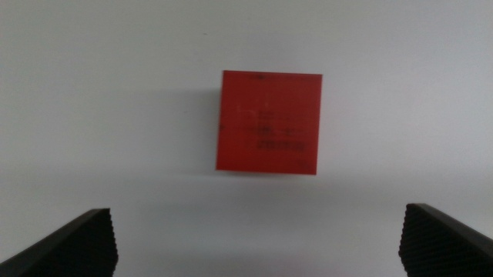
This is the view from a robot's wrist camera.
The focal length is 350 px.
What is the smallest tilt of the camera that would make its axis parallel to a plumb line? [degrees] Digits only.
2
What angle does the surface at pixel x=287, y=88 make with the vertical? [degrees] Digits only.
83
